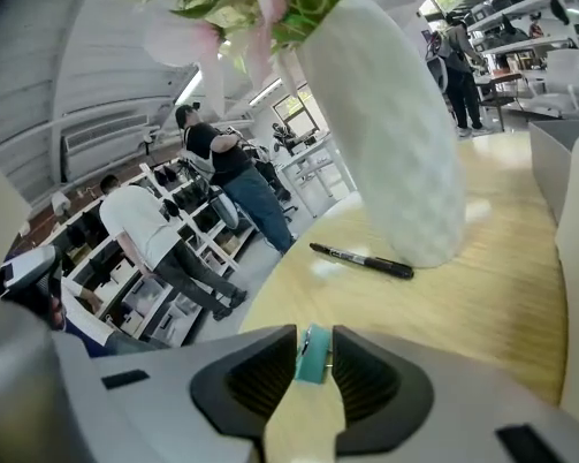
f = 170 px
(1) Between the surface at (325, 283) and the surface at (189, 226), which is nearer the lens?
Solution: the surface at (325, 283)
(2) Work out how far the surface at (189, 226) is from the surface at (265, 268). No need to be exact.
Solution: 122 cm
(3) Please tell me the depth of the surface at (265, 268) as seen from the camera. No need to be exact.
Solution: 208 cm
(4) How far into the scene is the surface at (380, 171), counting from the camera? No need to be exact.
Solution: 8 cm
